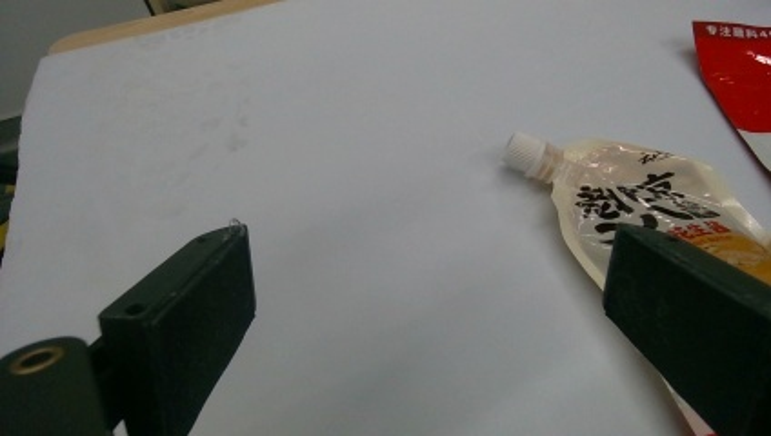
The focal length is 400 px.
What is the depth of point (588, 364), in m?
0.15
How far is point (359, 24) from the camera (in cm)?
32.7
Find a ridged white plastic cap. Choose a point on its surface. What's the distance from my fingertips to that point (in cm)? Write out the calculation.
Where the fingertips would meet: at (419, 244), depth ≈ 11.4 cm
Ridged white plastic cap: at (526, 149), depth ≈ 19.6 cm
Forward = object depth - fingertip depth = 19.6 - 11.4 = 8.2 cm
Right of the fingertips ≈ 6.0 cm
Down from the fingertips ≈ -4.1 cm
Total distance = sqrt(forward^2 + right^2 + down^2) = sqrt(8.2^2 + 6.0^2 + (-4.1)^2) = 11.0 cm
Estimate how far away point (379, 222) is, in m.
0.20
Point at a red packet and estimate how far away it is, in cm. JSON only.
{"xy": [731, 44], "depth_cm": 26.6}
